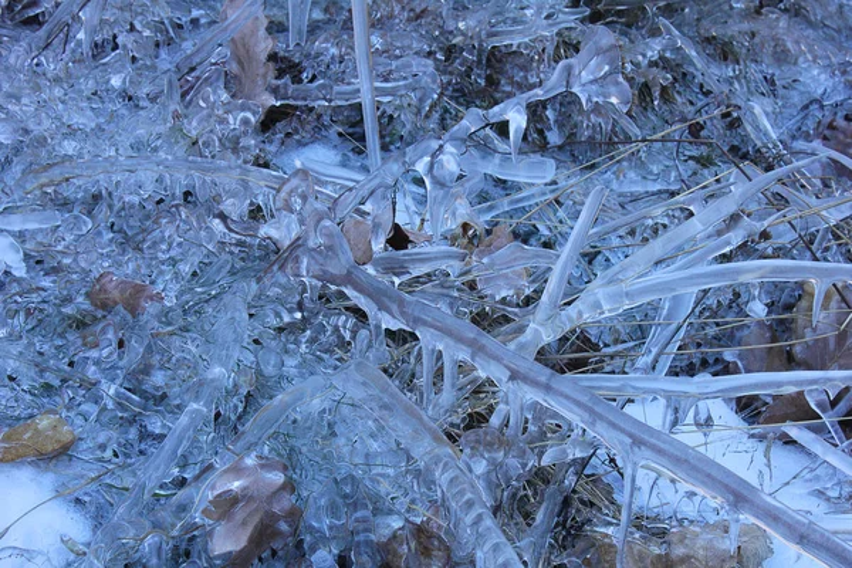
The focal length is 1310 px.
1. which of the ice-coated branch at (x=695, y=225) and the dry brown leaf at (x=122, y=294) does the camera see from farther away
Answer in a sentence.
That's the dry brown leaf.
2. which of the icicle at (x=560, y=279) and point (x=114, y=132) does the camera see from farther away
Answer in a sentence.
That's point (x=114, y=132).
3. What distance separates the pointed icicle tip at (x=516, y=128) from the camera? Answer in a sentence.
The pointed icicle tip at (x=516, y=128) sits about 30.6 inches away.
